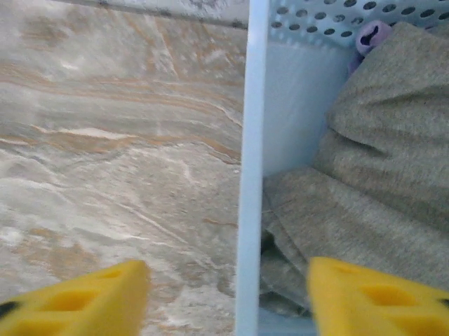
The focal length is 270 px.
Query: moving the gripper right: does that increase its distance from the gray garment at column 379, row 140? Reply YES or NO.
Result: NO
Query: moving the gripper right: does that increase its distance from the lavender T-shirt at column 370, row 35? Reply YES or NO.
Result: NO
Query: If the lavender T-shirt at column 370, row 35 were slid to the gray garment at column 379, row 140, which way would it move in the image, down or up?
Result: down
